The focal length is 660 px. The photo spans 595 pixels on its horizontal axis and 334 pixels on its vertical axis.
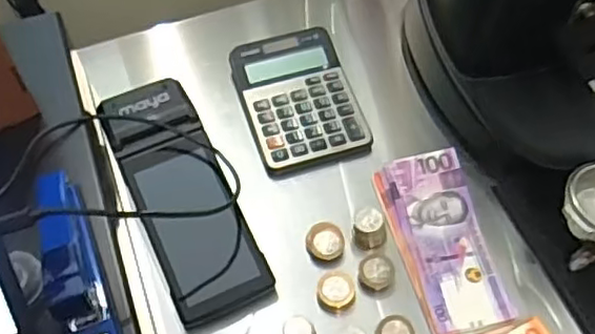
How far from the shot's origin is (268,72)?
2.145 feet

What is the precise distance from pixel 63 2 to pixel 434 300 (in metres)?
0.51

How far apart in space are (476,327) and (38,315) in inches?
12.80

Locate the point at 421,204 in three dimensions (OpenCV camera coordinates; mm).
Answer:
(110, 33, 585)

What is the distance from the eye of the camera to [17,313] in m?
0.39

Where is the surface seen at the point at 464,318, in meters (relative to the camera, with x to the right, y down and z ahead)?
(0.132, 0.121, 0.524)

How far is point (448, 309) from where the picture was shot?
528 millimetres

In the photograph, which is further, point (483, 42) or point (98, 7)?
point (98, 7)

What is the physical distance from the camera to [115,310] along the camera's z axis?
1.417 feet

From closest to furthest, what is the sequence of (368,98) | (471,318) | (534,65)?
(471,318) < (534,65) < (368,98)

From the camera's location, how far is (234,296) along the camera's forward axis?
0.53m

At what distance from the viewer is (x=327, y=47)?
0.66m

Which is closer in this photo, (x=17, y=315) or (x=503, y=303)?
(x=17, y=315)

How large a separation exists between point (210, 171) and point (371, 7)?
21.46 inches

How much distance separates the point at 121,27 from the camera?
786 mm

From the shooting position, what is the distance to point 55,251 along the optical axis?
417mm

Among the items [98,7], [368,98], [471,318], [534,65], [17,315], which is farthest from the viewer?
[368,98]

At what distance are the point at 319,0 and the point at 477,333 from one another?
0.65 m

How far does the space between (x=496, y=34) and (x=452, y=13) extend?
0.150 feet

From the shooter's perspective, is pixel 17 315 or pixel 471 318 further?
pixel 471 318

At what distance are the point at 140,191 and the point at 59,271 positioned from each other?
148 millimetres

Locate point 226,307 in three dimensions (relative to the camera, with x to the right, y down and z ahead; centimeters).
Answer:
(-5.7, 11.2, 52.6)

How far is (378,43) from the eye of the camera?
40.19 inches
